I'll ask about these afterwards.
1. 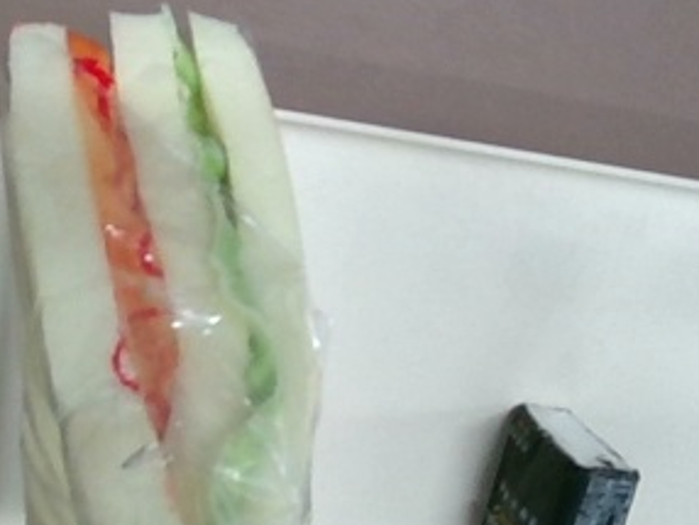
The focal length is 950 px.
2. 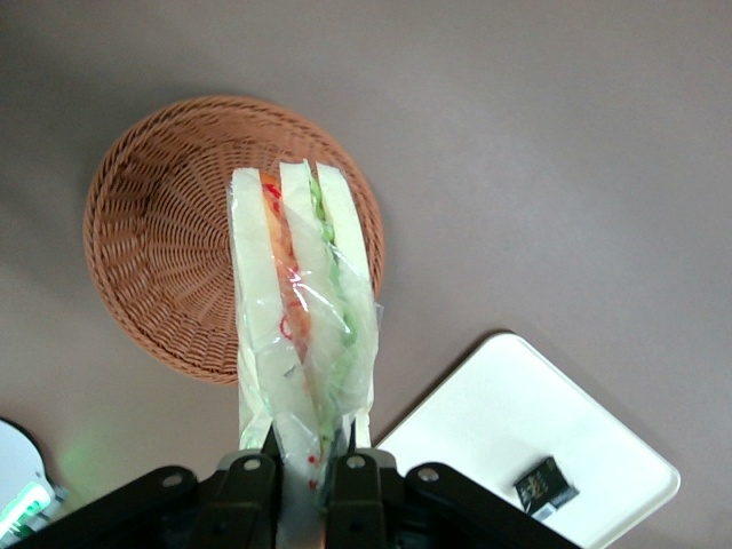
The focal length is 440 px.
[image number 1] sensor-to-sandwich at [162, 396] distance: 5.3 inches
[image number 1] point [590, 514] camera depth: 12.9 inches
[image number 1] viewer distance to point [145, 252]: 5.5 inches
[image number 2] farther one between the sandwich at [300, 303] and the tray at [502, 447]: the tray
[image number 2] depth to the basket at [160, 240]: 18.6 inches
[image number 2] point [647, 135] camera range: 18.4 inches
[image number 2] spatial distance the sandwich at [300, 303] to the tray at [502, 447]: 21.4 inches
